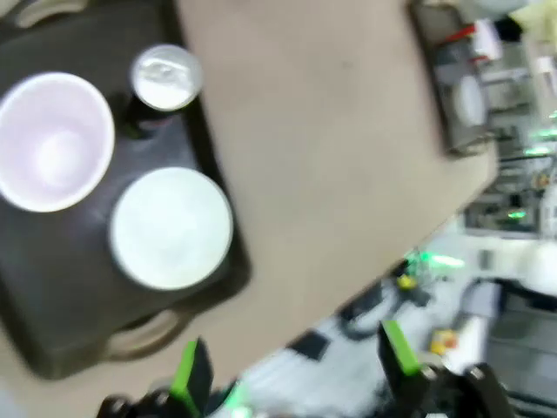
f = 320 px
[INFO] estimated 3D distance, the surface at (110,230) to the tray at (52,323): 123 millimeters.
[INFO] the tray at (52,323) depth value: 266 millimeters.
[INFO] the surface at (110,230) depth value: 301 millimeters.
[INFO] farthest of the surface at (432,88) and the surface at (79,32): The surface at (432,88).
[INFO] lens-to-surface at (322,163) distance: 452 millimeters.
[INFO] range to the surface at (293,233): 434 millimeters.
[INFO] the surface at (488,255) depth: 732 millimeters.
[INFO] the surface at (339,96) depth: 459 millimeters.
